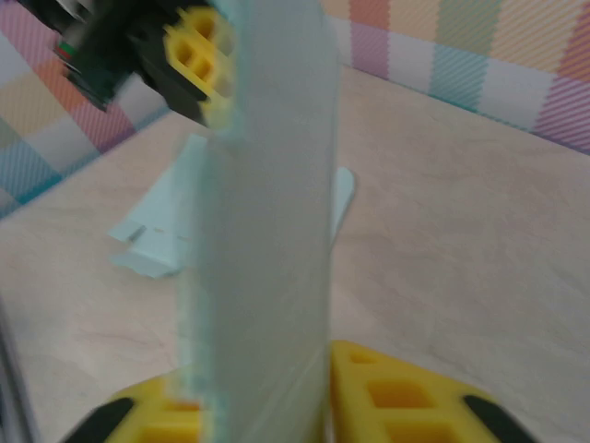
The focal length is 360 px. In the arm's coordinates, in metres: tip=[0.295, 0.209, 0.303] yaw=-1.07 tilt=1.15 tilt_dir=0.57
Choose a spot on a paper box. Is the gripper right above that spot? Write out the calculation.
Paper box: pixel (267, 232)
Where the gripper would land: (296, 359)
Gap right in the picture ≈ 0.003 m
Gap up in the picture ≈ 0.004 m
Picture right, in the arm's axes = (cos(yaw), sin(yaw)) = (cos(-1.07), sin(-1.07)) = (0.480, -0.877)
Picture up, in the arm's axes = (-sin(yaw), cos(yaw)) = (0.877, 0.480)
Move = gap right × picture right + gap up × picture up = 0.003 × (0.480, -0.877) + 0.004 × (0.877, 0.480) = (0.005, -0.001) m
Goal = tip + move = (0.295, 0.209) + (0.005, -0.001) = (0.300, 0.208) m
Length of the move = √(0.005² + (-0.001)²) = 0.005 m
Lined up (within 0.02 m)? 0.005 < 0.02, so yes
